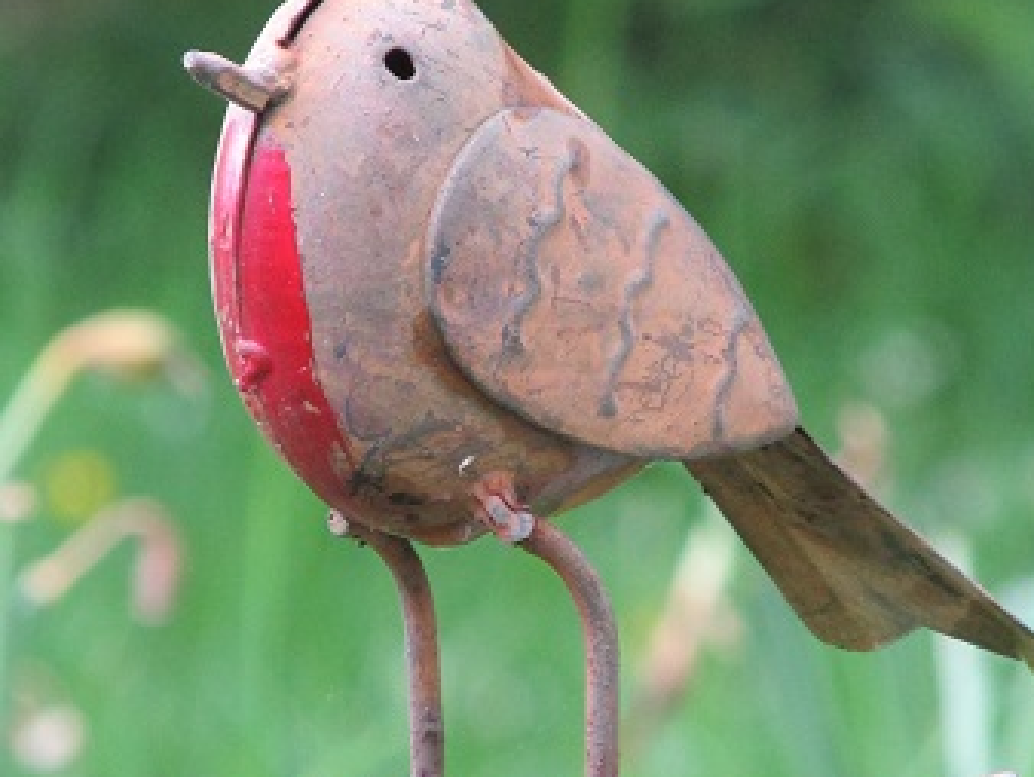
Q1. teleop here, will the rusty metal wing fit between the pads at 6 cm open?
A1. yes

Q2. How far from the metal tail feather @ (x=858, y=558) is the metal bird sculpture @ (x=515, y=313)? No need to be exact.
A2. 8 cm

